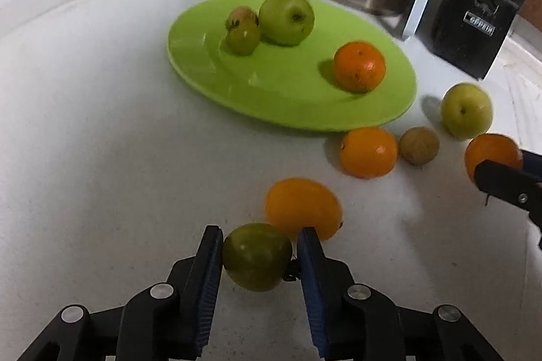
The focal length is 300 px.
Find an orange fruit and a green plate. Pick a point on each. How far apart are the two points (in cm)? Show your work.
Orange fruit: at (297, 202), depth ~ 13.7 cm
Green plate: at (283, 86), depth ~ 22.6 cm
Gap across the image ~ 7.4 cm
Depth gap = 22.6 - 13.7 = 8.9 cm
Total distance = sqrt(gap across the image**2 + depth gap**2) = sqrt(7.4**2 + 8.9**2) = 11.6 cm
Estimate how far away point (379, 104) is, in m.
0.21
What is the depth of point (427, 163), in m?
0.20
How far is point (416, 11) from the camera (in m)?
0.29
